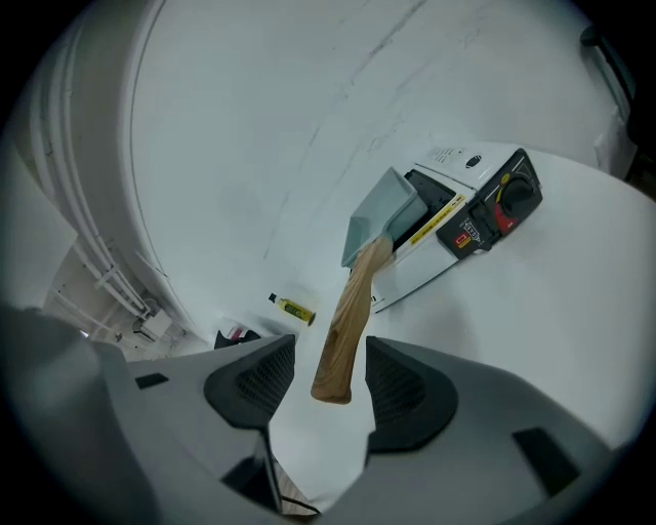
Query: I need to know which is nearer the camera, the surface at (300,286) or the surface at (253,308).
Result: the surface at (300,286)
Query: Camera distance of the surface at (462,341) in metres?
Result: 0.132 m
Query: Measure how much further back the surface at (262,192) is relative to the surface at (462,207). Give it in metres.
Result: 0.313 m
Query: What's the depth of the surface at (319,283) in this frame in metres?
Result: 0.650 m
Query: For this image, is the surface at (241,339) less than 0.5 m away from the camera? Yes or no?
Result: no
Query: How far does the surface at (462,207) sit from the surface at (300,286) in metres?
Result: 0.648 m
